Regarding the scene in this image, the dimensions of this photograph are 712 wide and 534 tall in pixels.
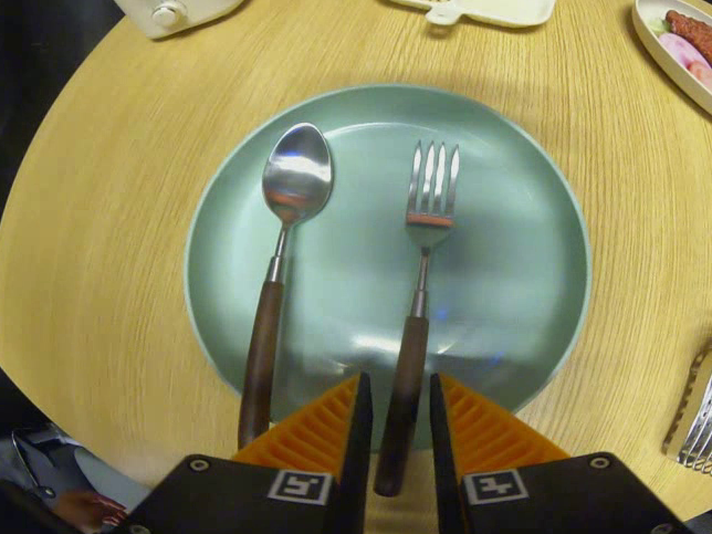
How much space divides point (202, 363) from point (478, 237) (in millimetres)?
191

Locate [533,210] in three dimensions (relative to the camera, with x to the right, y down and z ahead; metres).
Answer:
(0.094, -0.033, 0.175)

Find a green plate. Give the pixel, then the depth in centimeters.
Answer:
(505, 284), 17.6 centimeters

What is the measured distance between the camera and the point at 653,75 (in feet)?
0.591

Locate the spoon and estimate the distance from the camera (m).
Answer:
[276,263], 0.185 m

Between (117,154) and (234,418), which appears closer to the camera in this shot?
(234,418)

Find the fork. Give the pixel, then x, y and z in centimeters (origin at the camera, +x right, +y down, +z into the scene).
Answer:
(419, 284), at (3.1, 1.0, 17.9)

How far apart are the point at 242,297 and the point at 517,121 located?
212mm

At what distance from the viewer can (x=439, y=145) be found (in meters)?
0.192

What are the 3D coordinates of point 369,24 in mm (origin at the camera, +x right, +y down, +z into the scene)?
(4, -224, 233)

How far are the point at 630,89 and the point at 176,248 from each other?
1.189 feet

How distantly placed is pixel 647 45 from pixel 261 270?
363 mm

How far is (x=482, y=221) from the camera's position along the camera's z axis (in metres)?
0.183

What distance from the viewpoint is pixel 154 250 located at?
234mm

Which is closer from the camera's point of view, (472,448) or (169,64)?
(472,448)

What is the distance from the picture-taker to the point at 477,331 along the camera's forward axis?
0.177m

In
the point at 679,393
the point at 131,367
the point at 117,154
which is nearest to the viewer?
the point at 679,393

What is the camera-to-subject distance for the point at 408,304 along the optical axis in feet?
0.615

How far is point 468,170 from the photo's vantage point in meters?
0.188

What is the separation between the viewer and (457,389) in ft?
0.424
